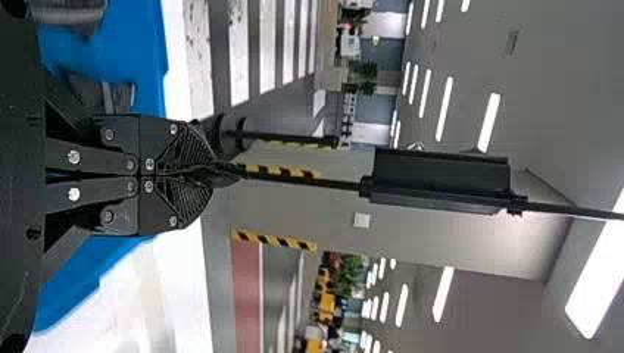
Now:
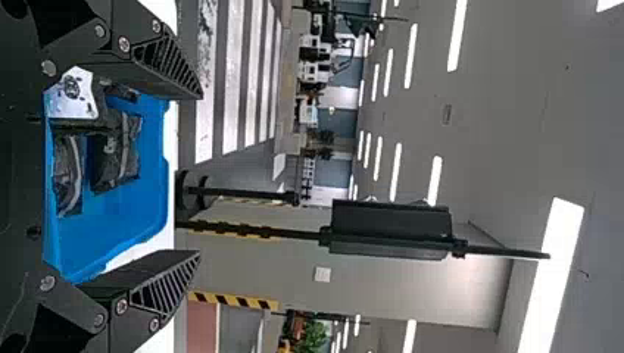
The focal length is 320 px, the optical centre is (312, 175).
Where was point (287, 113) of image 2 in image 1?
[328, 45]
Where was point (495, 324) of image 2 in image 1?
[544, 276]
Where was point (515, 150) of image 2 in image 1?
[599, 88]
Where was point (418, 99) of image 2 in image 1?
[477, 24]
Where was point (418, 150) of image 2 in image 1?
[472, 86]
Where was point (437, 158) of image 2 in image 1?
[495, 94]
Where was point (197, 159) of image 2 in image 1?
[234, 101]
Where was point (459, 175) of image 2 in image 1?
[520, 116]
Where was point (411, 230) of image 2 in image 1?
[462, 183]
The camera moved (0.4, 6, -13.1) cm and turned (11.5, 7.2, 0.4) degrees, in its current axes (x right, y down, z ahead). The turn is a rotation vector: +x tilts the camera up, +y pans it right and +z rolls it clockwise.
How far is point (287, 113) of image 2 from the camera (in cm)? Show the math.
Match in image 1: (328, 45)
Lens distortion: small
With the camera's turn undone = (328, 45) rotated by (-11.5, -7.2, -0.4) degrees = (287, 115)
Parallax in y = 115 − 113 = 2 px, too small to triangulate
Depth by eye ≈ 759.4 cm
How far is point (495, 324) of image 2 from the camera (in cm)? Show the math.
Match in image 1: (544, 276)
Lens distortion: small
With the camera's turn undone = (544, 276) rotated by (-11.5, -7.2, -0.4) degrees = (504, 339)
Parallax in y = 339 − 324 = 15 px
Pixels from centre = 339 − 175 = 164 px
Depth = (focal length × move down − pixels from centre × move ahead) / parallax = (320 × 6 − 164 × (-13.1)) / 15 = (1920 − (-2148.4)) / 15 = 4068.4 / 15 = 271.2 cm
